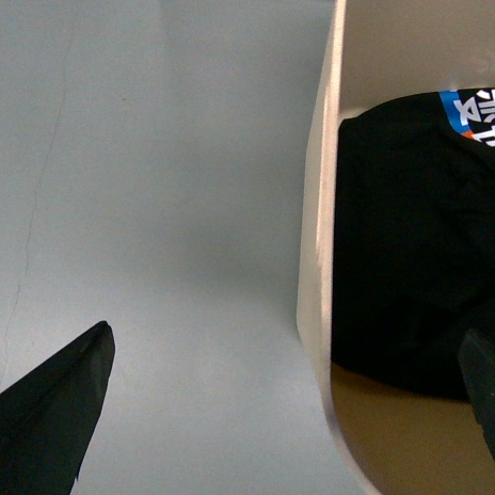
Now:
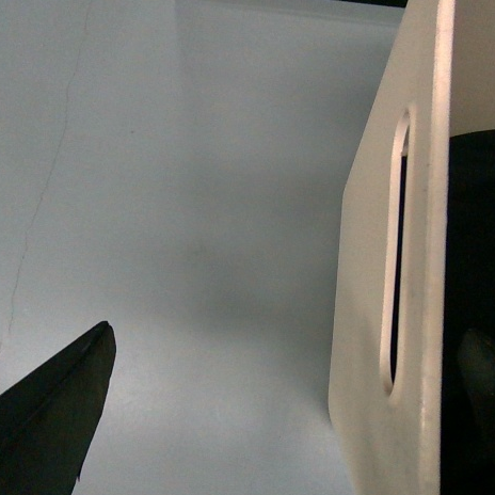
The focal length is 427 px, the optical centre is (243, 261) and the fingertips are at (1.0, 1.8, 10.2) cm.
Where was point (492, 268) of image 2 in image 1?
[422, 205]
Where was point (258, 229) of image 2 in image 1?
[238, 192]
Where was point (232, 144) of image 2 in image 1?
[212, 115]
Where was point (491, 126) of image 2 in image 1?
[424, 89]
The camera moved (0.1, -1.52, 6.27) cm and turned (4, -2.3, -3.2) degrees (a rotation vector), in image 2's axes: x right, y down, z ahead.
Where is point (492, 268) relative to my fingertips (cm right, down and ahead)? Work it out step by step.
Same point in image 1: (422, 205)
Lens distortion: small
With the camera's turn undone = (422, 205) rotated by (-4, 2.3, 3.2) degrees = (443, 245)
Shift in x = 443 - 492 = -49 px
Pixels from centre = 443 - 243 = 200 px
Depth = (focal length * move right - pixels from centre * move ahead) / shift = (427 * 0.1 - 200 * 6.27) / (-49) = (42.7 - 1254) / (-49) = -1211.3 / (-49) = 24.7 cm
Right of the camera = (x - centre x) * depth / focal length = (492 - 243) * 24.7 / 427 = 14.4 cm
Down from the camera = (y - centre y) * depth / focal length = (268 - 261) * 24.7 / 427 = 0.4 cm
From the fingertips = (right, down, depth) - fingertips = (14.4, 0.4, 24.7) - (1.0, 1.8, 10.2) = (13.4, -1.4, 14.5) cm
Between the fingers? no
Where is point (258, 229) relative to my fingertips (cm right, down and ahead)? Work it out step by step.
Same point in image 1: (238, 192)
Lens distortion: small
With the camera's turn undone = (238, 192) rotated by (-4, 2.3, 3.2) degrees = (258, 223)
Shift in y = 223 - 229 = -6 px, too small to triangulate
Depth ≈ 32.1 cm
Right of the camera = (x - centre x) * depth / focal length = (258 - 243) * 32.1 / 427 = 1.1 cm
Down from the camera = (y - centre y) * depth / focal length = (229 - 261) * 32.1 / 427 = -2.4 cm
From the fingertips = (right, down, depth) - fingertips = (1.1, -2.4, 32.1) - (1.0, 1.8, 10.2) = (0.1, -4.2, 21.9) cm
Between the fingers? no
